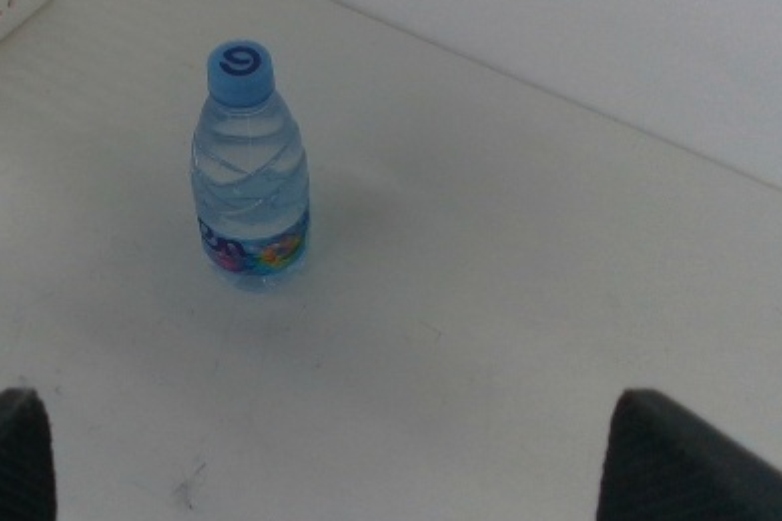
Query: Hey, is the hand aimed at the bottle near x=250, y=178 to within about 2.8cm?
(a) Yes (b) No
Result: (b) No
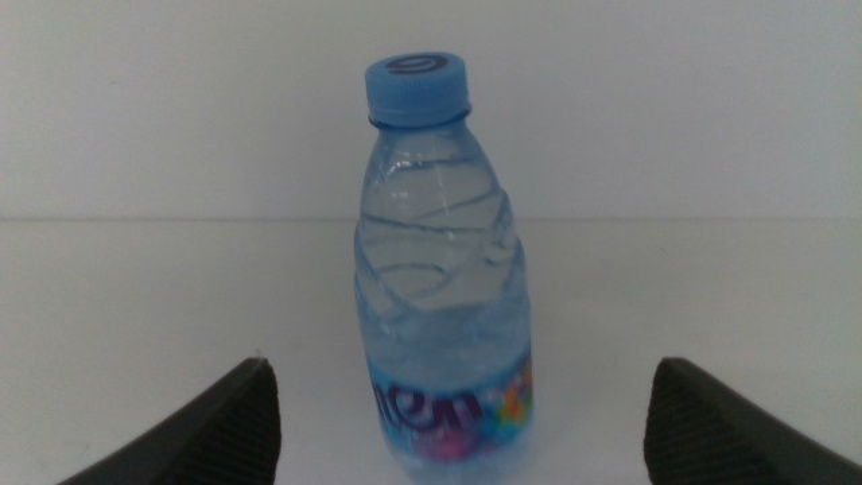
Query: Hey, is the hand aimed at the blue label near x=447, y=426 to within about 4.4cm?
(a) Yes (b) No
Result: (b) No
